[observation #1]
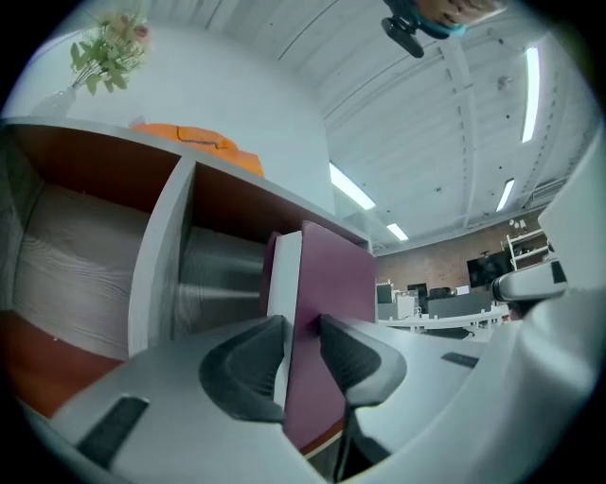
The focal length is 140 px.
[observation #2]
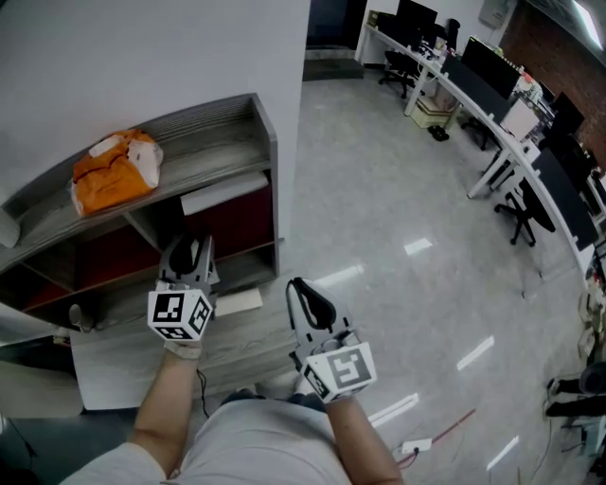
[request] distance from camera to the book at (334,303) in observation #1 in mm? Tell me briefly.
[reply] Looks like 111 mm.
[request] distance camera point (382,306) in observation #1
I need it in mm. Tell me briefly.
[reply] 2040 mm or so.
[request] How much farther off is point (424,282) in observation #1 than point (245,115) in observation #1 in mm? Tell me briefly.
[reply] About 3265 mm further away.
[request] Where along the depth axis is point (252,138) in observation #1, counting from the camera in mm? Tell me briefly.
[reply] Estimated at 301 mm.
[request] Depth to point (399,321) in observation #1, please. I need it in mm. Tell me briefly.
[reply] That's 1667 mm.
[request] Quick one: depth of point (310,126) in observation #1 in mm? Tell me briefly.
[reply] Estimated at 535 mm.
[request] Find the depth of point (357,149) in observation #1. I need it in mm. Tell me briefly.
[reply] The camera is 1642 mm from point (357,149) in observation #1.
